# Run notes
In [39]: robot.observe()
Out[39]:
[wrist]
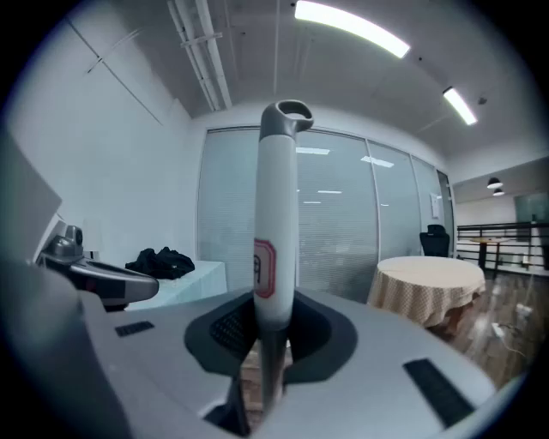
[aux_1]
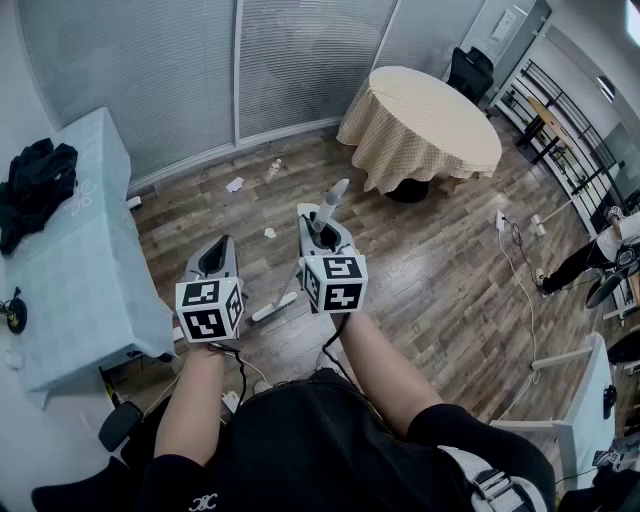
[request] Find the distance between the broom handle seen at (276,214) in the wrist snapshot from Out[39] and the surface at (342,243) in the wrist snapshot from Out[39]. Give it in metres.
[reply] 1.53 m
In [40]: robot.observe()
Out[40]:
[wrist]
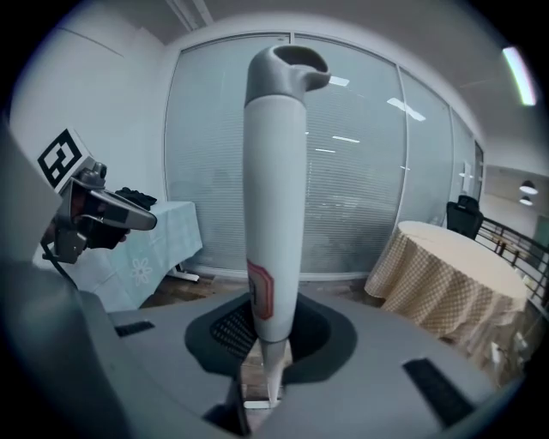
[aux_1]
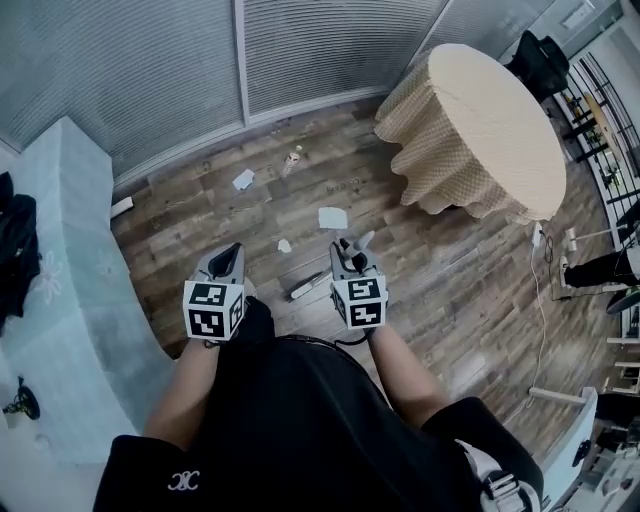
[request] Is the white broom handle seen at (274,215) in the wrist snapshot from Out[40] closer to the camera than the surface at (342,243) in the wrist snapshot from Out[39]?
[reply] yes
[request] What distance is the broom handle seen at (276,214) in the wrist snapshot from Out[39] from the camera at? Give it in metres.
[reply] 0.07 m
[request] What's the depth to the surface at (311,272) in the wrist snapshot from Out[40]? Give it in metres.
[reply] 1.21 m
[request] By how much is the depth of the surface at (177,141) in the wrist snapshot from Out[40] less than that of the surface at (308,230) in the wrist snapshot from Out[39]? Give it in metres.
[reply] 0.53 m
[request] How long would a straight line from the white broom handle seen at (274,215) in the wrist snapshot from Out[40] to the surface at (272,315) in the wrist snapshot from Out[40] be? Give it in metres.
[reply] 0.06 m
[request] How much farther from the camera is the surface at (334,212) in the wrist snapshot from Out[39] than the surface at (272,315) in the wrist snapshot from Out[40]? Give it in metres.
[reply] 1.32 m
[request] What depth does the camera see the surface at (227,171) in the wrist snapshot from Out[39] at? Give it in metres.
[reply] 1.36 m
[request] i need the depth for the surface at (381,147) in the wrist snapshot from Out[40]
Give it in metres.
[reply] 0.82 m
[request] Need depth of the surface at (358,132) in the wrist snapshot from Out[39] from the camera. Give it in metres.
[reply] 1.47 m
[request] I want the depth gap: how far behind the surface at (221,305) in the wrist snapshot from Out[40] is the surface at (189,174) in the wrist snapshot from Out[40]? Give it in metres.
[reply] 0.86 m
